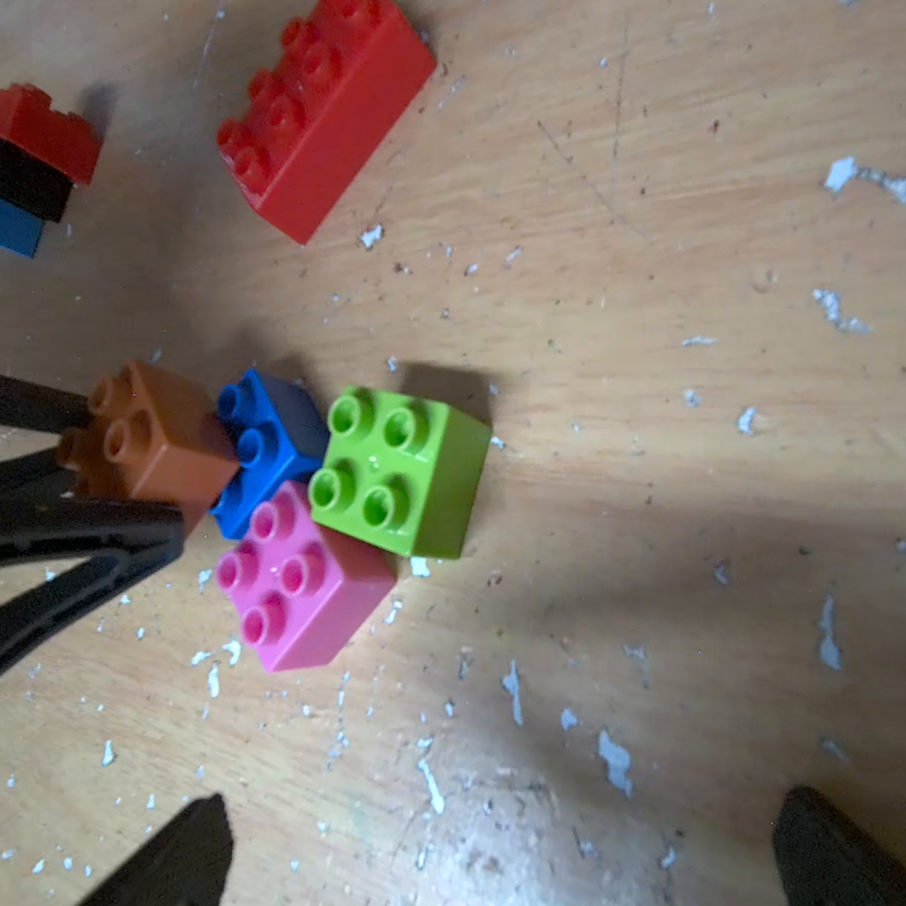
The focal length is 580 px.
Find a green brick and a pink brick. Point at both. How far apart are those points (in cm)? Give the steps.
Green brick: at (395, 486), depth ≈ 12.4 cm
Pink brick: at (304, 578), depth ≈ 13.4 cm
Difference across the image ≈ 3.0 cm
Depth difference = 13.4 − 12.4 = 1.0 cm
Distance = √(difference across the image² + depth difference²) = √(3.0² + 1.0²) = 3.2 cm
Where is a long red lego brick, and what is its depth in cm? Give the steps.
Location: (350, 76)
Edge pixels: (275, 70), (377, 145)
Size in pixels = √((377 − 275)² + (145 − 70)²) = 127 px
Real size ≈ 3.5 cm
Depth = focal length × real size ÷ size in pixels = 580 × 3.5 ÷ 127 = 16.0 cm
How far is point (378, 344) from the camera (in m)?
0.159
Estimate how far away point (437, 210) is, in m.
0.156
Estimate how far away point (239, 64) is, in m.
0.214
